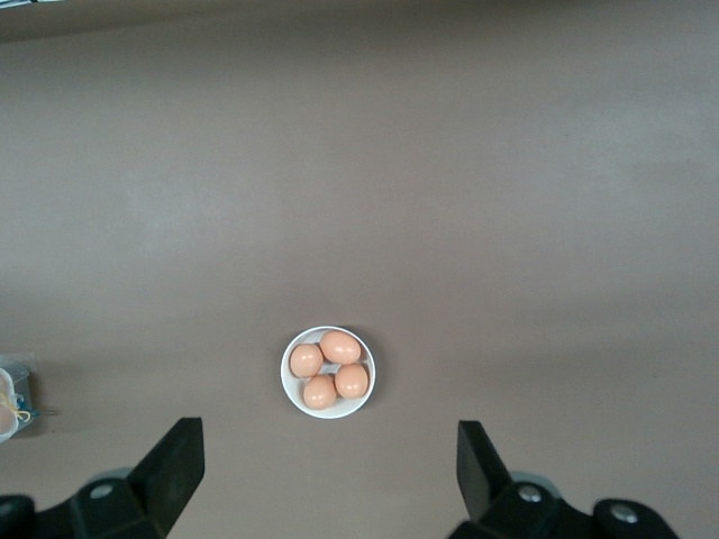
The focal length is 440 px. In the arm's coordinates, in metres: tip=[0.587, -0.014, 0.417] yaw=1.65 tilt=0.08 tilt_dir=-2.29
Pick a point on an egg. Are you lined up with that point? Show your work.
Egg: pixel (340, 347)
Where the gripper would land: (369, 298)
Error right in the picture ≈ -0.034 m
Error up in the picture ≈ -0.054 m
Picture right, in the arm's axes = (cos(yaw), sin(yaw)) = (cos(1.65), sin(1.65)) = (-0.079, 0.997)
Picture up, in the arm's axes = (-sin(yaw), cos(yaw)) = (-0.997, -0.079)
Move = error right · picture right + error up · picture up = -0.034 · (-0.079, 0.997) + (-0.054) · (-0.997, -0.079) = (0.057, -0.030) m
New position = tip + move = (0.587, -0.014) + (0.057, -0.030) = (0.644, -0.044) m
Distance to move = √(0.057² + (-0.030)²) = 0.064 m
Lined up (within 0.02 m)? 0.064 ≥ 0.02, so no
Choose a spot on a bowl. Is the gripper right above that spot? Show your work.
Bowl: pixel (293, 384)
Where the gripper would land: (369, 298)
Error right in the picture ≈ -0.097 m
Error up in the picture ≈ -0.106 m
Picture right, in the arm's axes = (cos(yaw), sin(yaw)) = (cos(1.65), sin(1.65)) = (-0.079, 0.997)
Picture up, in the arm's axes = (-sin(yaw), cos(yaw)) = (-0.997, -0.079)
Move = error right · picture right + error up · picture up = -0.097 · (-0.079, 0.997) + (-0.106) · (-0.997, -0.079) = (0.113, -0.088) m
New position = tip + move = (0.587, -0.014) + (0.113, -0.088) = (0.700, -0.102) m
Distance to move = √(0.113² + (-0.088)²) = 0.143 m
Lined up (within 0.02 m)? 0.143 ≥ 0.02, so no
